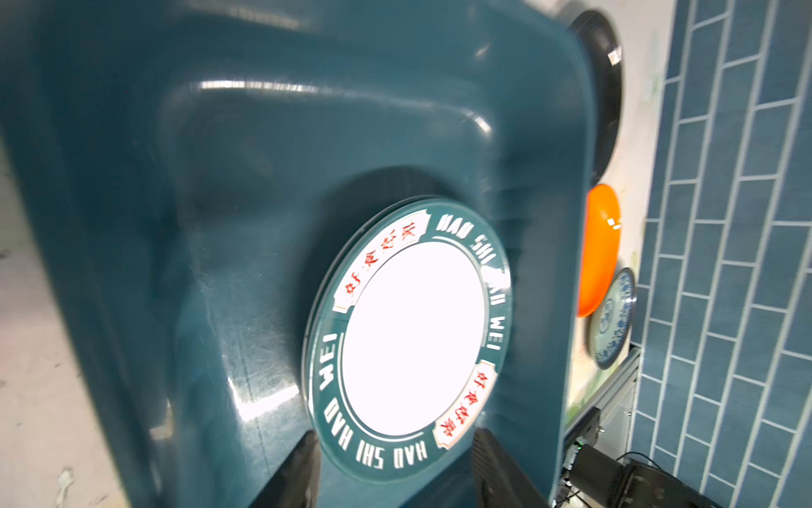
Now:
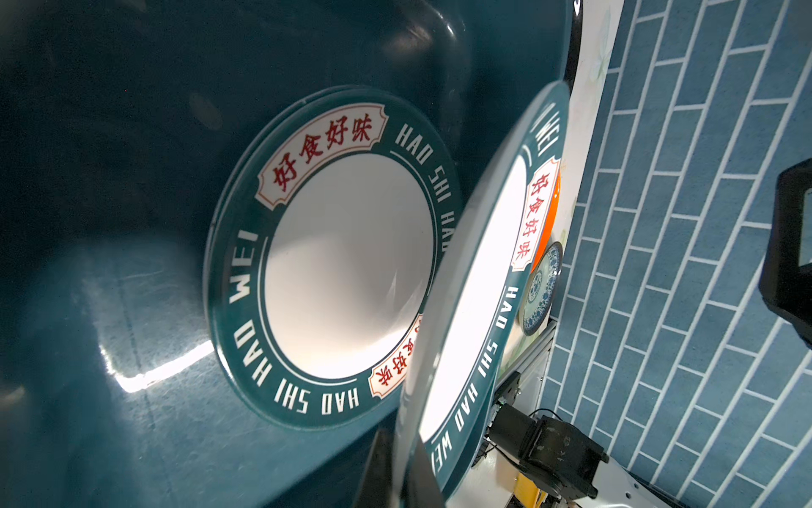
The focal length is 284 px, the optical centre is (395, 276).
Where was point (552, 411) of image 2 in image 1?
[645, 454]
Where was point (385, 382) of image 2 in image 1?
[449, 433]
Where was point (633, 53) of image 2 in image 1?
[693, 59]
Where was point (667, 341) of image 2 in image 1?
[792, 370]
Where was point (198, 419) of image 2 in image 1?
hidden
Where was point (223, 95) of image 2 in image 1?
[323, 231]
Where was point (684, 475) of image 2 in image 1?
out of view
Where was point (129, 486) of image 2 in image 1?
out of view
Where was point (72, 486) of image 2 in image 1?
out of view
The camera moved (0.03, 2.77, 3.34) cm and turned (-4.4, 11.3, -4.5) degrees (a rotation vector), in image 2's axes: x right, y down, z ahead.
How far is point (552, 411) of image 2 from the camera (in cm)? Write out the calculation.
Same point in image 1: (645, 454)
Lens distortion: small, but non-square pixels can throw off triangulation
Depth by eye ≈ 74.0 cm
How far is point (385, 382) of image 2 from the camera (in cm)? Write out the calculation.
Same point in image 1: (449, 433)
Lens distortion: small, but non-square pixels can throw off triangulation
Depth by eye ≈ 21.4 cm
